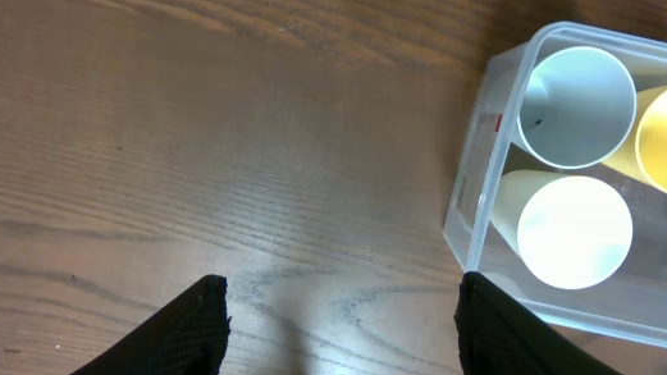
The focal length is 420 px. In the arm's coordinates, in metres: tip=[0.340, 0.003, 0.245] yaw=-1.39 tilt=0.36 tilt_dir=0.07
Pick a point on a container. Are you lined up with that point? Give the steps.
Container: at (656, 306)
Spot straight below the gripper: (320, 156)
Gap right in the picture ≈ 0.307 m
Gap up in the picture ≈ -0.137 m
Picture right, in the arm's axes = (cos(yaw), sin(yaw)) = (cos(-1.39), sin(-1.39)) = (0.180, -0.984)
Picture up, in the arm's axes = (-sin(yaw), cos(yaw)) = (0.984, 0.180)
Move = gap right × picture right + gap up × picture up = 0.307 × (0.180, -0.984) + (-0.137) × (0.984, 0.180) = (-0.080, -0.327) m
Target = tip + move = (0.340, 0.003) + (-0.080, -0.327) = (0.260, -0.324) m
Distance to move = √((-0.080)² + (-0.327)²) = 0.337 m
Lined up (within 0.02 m)? 0.337 ≥ 0.02, so no
